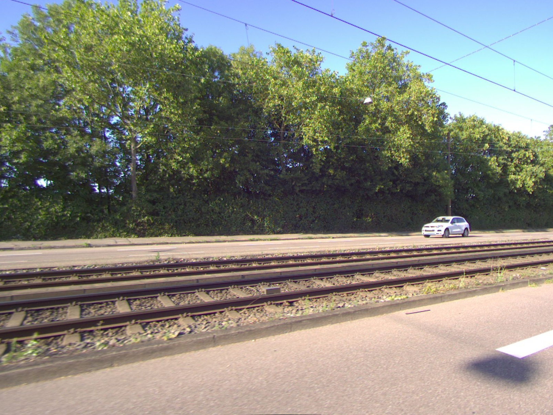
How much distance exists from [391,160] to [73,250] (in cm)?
2710

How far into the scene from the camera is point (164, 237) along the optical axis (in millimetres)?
21800

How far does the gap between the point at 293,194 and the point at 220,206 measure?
684cm

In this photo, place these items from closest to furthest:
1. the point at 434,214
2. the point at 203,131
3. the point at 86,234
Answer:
the point at 86,234
the point at 203,131
the point at 434,214

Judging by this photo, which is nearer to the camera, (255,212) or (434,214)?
(255,212)

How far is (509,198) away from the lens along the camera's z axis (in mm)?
48560

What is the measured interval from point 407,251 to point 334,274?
479cm

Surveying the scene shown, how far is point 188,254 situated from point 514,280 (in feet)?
32.2

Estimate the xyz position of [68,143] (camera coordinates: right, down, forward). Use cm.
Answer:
(-1235, -369, 2076)

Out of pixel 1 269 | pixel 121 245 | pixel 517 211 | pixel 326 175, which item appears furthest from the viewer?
pixel 517 211

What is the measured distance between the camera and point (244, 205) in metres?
27.4

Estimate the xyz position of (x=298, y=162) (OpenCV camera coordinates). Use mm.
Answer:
(1933, -3688, 29282)

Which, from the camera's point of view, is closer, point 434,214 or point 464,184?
point 434,214

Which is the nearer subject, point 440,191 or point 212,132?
point 212,132

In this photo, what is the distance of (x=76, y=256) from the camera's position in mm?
11885

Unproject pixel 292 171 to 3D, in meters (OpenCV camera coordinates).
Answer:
(1.35, -2.98, 29.20)

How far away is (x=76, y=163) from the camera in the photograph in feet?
69.9

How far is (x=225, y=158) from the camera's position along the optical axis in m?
24.1

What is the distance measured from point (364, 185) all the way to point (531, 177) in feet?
98.6

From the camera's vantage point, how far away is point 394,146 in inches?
1225

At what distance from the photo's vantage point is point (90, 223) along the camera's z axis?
22.0 m

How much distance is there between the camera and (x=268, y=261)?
10487 millimetres

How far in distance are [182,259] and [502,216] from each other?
53243 millimetres
